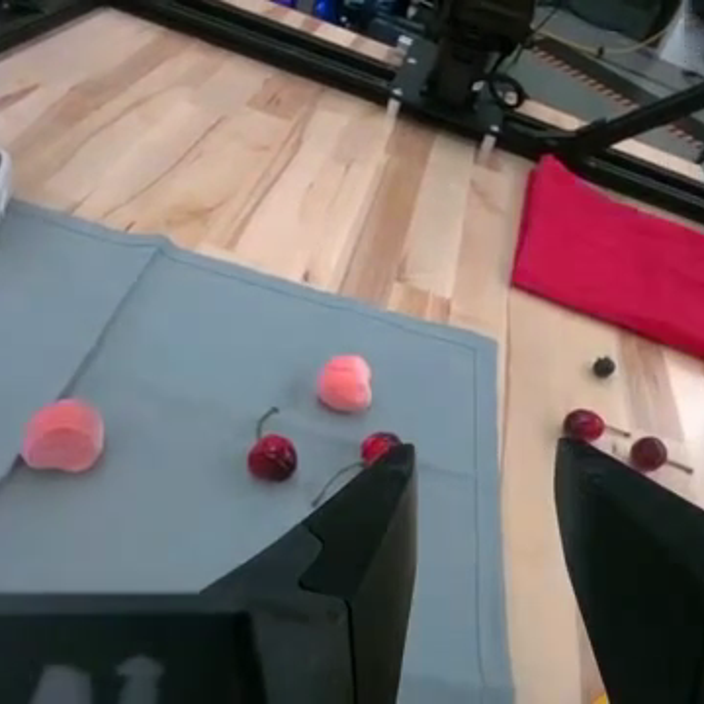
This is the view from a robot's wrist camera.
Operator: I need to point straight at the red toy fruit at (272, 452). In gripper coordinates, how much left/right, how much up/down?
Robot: left: 3.3in, then down: 3.6in
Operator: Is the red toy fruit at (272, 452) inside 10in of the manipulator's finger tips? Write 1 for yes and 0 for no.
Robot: 1
